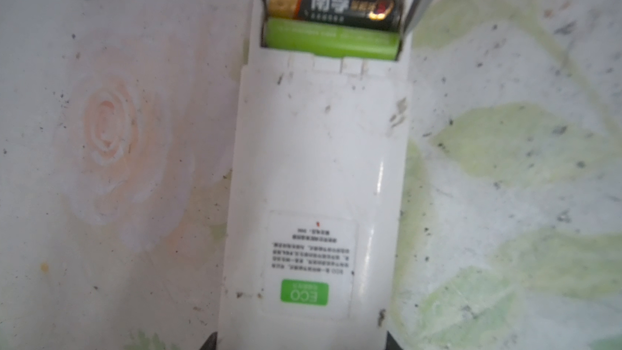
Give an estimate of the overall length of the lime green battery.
1.7 inches

